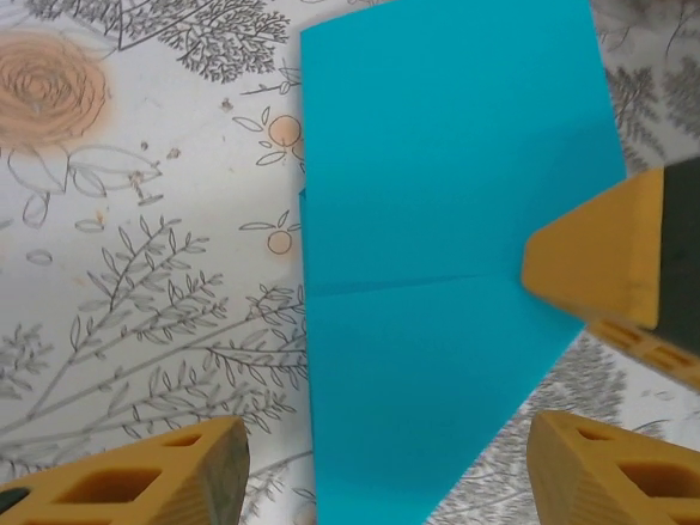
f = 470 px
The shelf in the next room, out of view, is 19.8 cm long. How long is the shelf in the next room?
19.8 cm
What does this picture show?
It shows a piece of folded blue paper on a surface with a botanical pattern, with yellow-orange gripper parts around it.
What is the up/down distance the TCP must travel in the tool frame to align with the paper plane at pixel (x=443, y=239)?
up: 17 millimeters
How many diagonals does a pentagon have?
A pentagon has five diagonals.
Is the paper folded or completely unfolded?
The paper is folded.
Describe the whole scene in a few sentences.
A folded piece of blue paper lies on a pale surface printed with grey line drawings of leaves, branches and flowers, with some soft orange touches. Yellow-orange gripper fingers reach in from the bottom corners and the right side, and the one on the right is up against the paper's edge.
